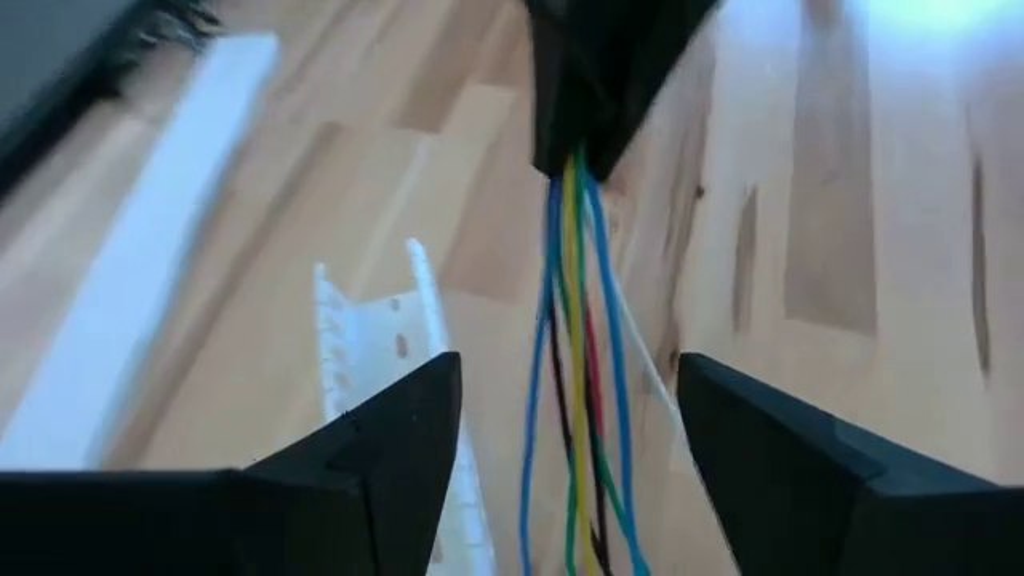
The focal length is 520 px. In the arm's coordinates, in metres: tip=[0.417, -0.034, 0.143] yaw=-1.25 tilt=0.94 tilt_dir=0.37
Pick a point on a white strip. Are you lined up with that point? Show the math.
White strip: pixel (61, 429)
Spot straight below the gripper: (564, 515)
Error right in the image ≈ -0.244 m
Error up in the image ≈ 0.039 m
Image right, in the arm's axes = (cos(yaw), sin(yaw)) = (cos(-1.25), sin(-1.25)) = (0.315, -0.949)
Image up, in the arm's axes = (-sin(yaw), cos(yaw)) = (0.949, 0.315)
Move = error right × image right + error up × image up = -0.244 × (0.315, -0.949) + 0.039 × (0.949, 0.315) = (-0.040, 0.244) m
New position = tip + move = (0.417, -0.034) + (-0.040, 0.244) = (0.377, 0.210) m
Length of the move = √((-0.040)² + 0.244²) = 0.247 m
Lined up (within 0.02 m)? 0.247 ≥ 0.02, so no
